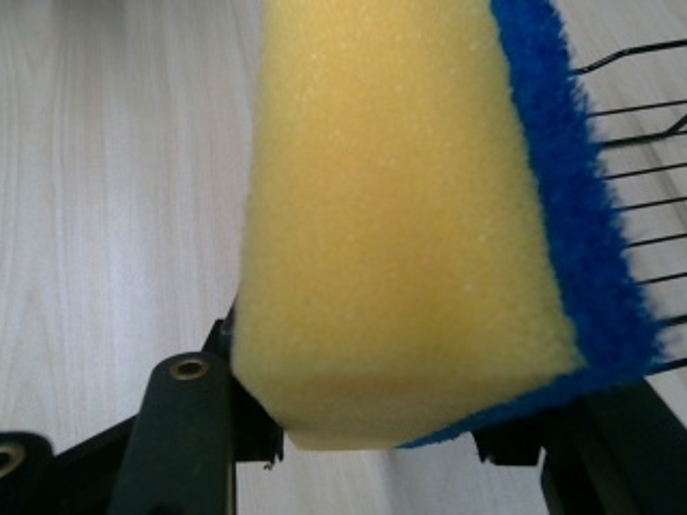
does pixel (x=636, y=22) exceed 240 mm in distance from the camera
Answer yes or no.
Yes.
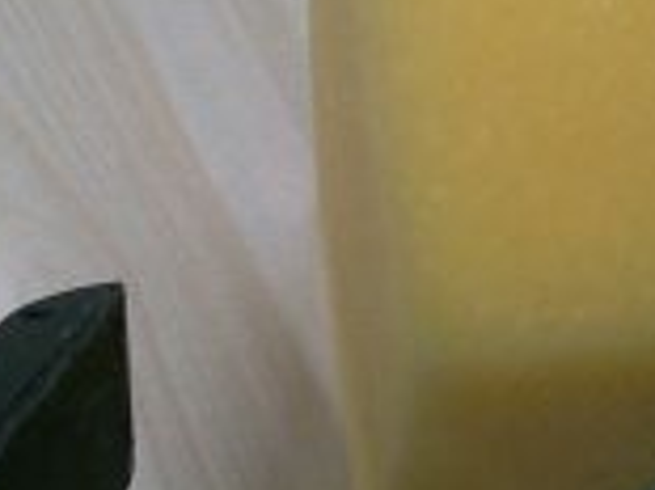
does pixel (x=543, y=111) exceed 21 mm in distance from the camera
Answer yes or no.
Yes.
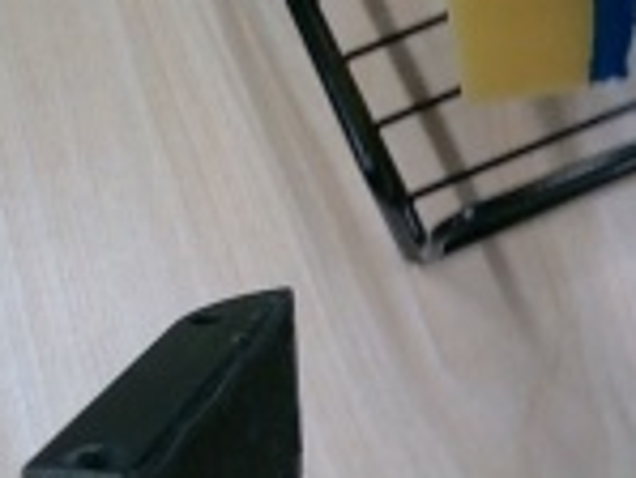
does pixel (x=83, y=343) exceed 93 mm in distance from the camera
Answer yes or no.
Yes.
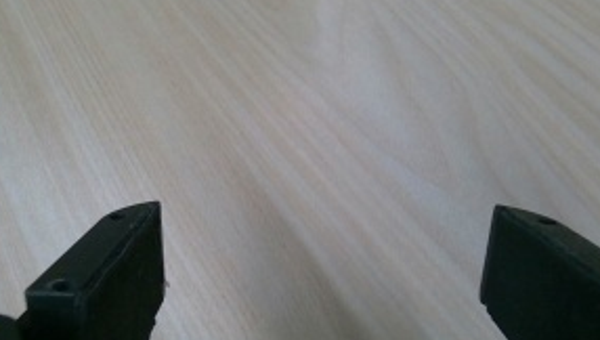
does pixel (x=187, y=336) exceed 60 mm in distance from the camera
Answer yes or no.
Yes.
